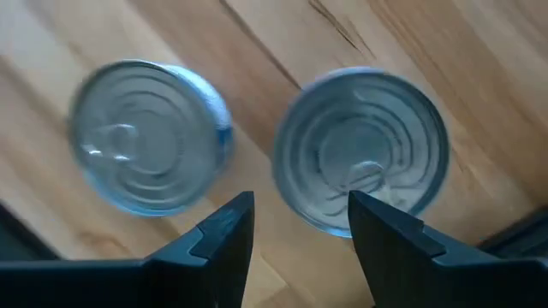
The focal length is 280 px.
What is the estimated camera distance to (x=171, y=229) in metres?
0.203

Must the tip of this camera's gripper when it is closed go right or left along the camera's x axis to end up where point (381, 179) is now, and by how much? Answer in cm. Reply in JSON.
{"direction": "right", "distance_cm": 4.0}

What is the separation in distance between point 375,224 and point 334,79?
0.070 m

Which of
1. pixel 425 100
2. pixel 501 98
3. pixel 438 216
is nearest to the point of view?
pixel 425 100

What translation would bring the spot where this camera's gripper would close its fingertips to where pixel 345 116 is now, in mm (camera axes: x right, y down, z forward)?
(20, -36, 22)

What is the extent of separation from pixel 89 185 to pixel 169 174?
9.0 centimetres

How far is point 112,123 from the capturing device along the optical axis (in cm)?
15.5

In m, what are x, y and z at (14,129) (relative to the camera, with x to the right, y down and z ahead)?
(-0.190, -0.018, 0.198)

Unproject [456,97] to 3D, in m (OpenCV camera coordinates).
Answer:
(0.099, -0.032, 0.155)

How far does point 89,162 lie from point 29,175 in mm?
95

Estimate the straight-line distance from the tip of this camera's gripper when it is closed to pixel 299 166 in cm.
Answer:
3.3

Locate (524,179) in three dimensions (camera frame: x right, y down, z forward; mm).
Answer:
(144, 15, 162)

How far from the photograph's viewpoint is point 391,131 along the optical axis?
0.132 m

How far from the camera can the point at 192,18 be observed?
162 millimetres

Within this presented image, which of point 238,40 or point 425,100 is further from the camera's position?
point 238,40

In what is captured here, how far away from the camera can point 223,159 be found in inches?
5.92

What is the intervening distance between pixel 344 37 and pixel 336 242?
0.130 metres

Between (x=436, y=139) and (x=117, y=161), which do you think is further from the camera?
(x=117, y=161)

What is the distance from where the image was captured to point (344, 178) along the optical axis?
141 mm

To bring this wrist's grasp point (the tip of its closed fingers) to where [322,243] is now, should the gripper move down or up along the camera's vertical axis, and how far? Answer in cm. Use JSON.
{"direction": "down", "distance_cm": 4.2}

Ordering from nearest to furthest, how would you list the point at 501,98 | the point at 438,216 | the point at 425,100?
the point at 425,100 < the point at 501,98 < the point at 438,216

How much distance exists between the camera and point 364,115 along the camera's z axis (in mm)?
130

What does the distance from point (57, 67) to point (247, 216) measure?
0.182 metres

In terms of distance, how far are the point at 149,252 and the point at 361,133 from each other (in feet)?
0.595

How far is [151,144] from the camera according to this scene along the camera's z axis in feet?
0.506

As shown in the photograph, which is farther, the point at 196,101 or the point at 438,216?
the point at 438,216

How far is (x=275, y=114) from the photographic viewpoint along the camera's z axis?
171mm
